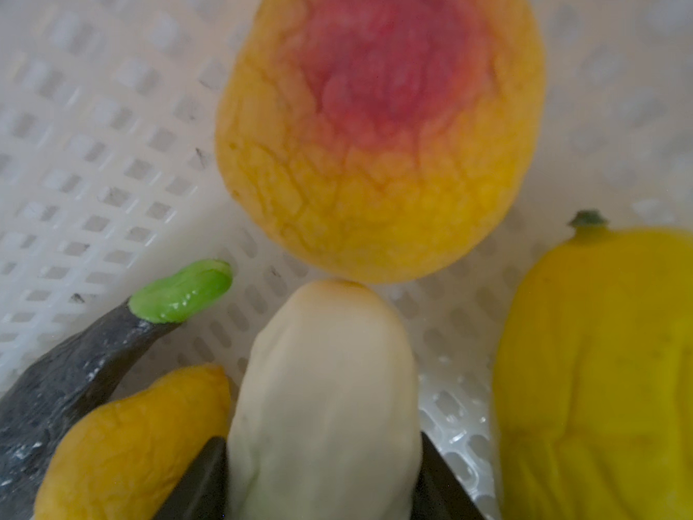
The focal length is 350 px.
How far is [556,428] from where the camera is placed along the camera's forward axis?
71 mm

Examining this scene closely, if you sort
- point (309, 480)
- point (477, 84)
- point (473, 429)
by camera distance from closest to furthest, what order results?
point (477, 84) → point (309, 480) → point (473, 429)

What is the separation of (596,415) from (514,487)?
1.02 inches

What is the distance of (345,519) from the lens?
0.237 ft

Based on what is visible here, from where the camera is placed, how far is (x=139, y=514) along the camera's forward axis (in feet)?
0.26

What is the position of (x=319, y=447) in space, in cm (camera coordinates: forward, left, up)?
(7.3, 0.6, -3.7)

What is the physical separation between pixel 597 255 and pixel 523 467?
0.04 metres

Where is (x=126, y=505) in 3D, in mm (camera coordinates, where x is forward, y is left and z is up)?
(80, 53, -55)

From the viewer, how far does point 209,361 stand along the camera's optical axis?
12.4 cm

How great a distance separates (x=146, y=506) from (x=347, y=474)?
0.05 metres

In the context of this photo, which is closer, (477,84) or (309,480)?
(477,84)

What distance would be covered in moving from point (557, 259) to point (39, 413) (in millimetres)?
151

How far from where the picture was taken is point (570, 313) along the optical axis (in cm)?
7.1

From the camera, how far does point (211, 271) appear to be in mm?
103

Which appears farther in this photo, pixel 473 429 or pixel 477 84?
pixel 473 429

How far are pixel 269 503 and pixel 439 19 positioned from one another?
3.46 inches

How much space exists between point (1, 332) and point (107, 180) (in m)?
0.07

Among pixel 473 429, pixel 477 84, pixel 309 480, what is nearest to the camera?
pixel 477 84

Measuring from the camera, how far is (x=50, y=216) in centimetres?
8.3

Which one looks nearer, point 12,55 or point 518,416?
point 12,55

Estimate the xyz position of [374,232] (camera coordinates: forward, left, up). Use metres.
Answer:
(0.055, -0.004, 0.004)

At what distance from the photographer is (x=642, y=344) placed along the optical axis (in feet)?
0.21

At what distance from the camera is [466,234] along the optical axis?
59 millimetres
